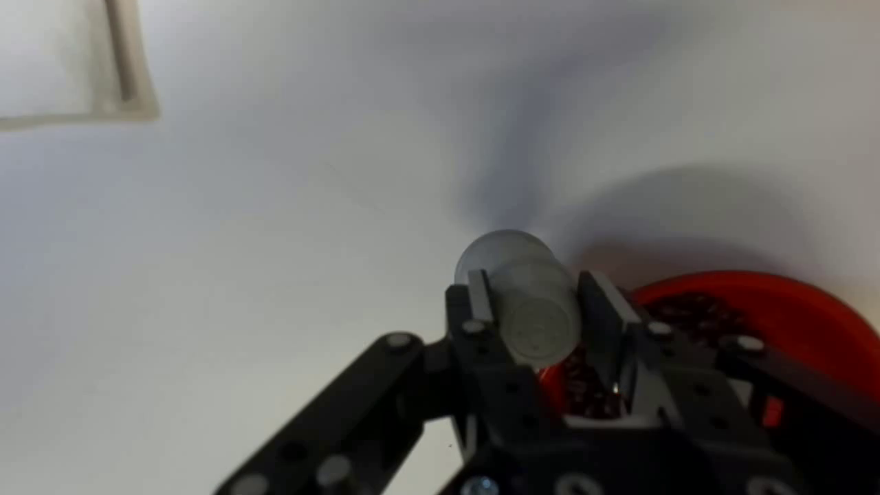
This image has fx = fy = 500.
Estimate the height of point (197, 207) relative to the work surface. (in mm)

0

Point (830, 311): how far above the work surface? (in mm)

51

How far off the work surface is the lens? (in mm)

252

